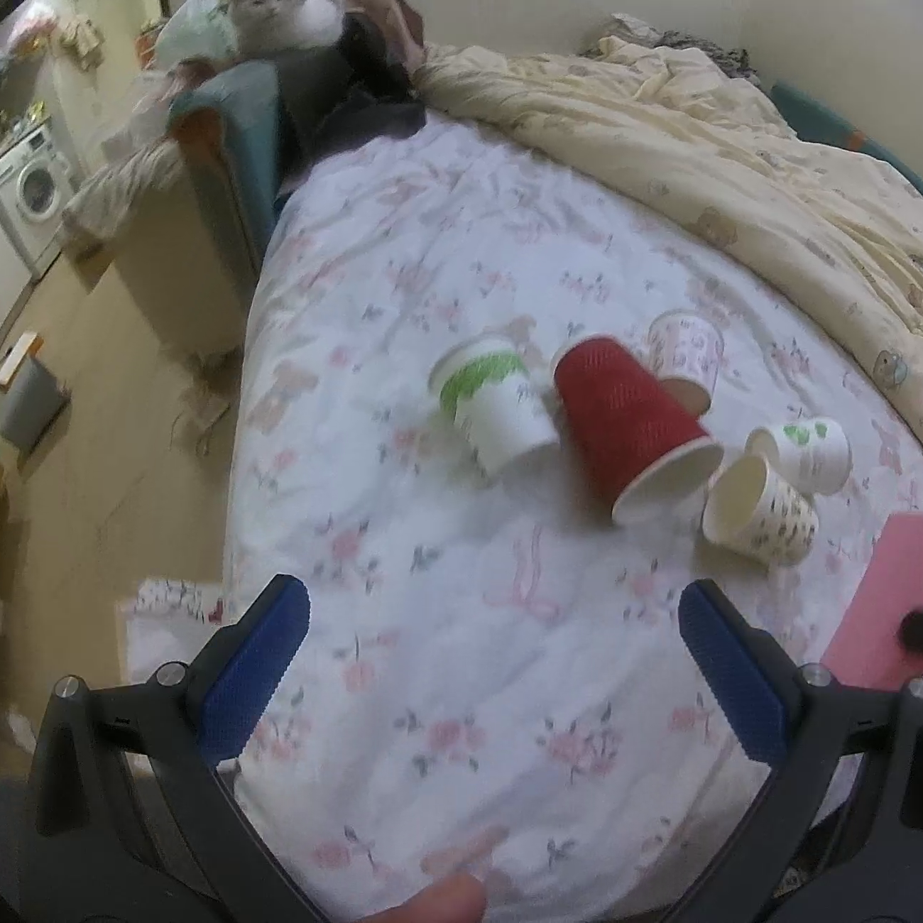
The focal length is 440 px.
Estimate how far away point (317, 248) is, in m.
0.39
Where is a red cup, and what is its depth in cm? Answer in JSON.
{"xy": [645, 453], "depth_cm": 24.3}
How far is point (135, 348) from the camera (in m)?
0.92
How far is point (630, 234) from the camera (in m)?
0.48
